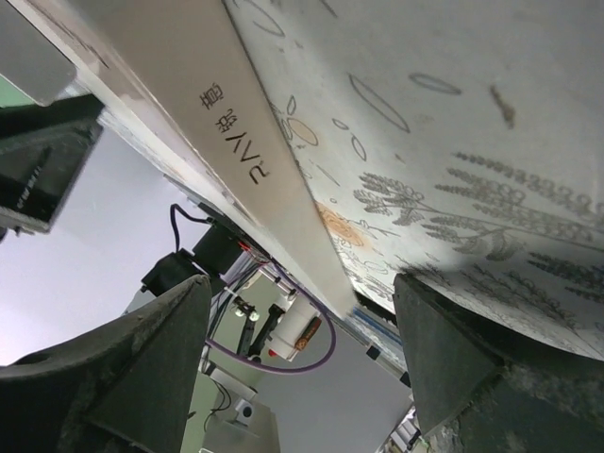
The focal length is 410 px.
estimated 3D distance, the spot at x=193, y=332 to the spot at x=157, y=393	3.2 cm.
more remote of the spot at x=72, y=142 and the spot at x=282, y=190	The spot at x=72, y=142.
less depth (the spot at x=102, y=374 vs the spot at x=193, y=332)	The spot at x=102, y=374.
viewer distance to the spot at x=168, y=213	88.3 cm.
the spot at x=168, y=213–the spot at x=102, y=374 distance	85.3 cm.
